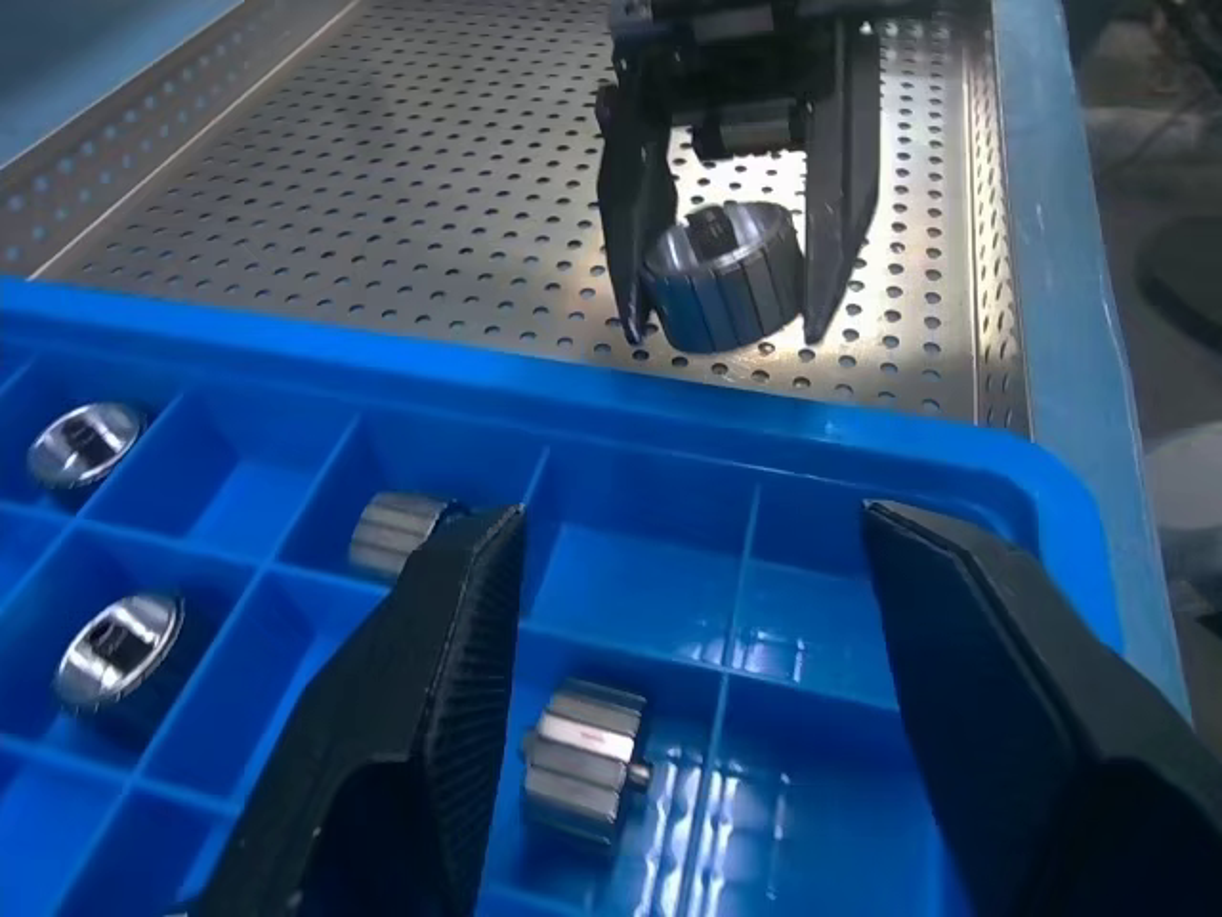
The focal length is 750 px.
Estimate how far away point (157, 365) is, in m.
0.220
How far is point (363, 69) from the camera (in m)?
0.452
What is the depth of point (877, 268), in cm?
30.5
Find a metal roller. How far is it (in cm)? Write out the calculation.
Pixel: (722, 272)
Edge pixels: (654, 300), (801, 251)
Span in pixels = sqrt((801 - 654)**2 + (300 - 251)**2) = 155 px
True span ~ 3.4 cm
Depth = focal length * true span / span in pixels = 750 * 3.4 / 155 = 16.5 cm
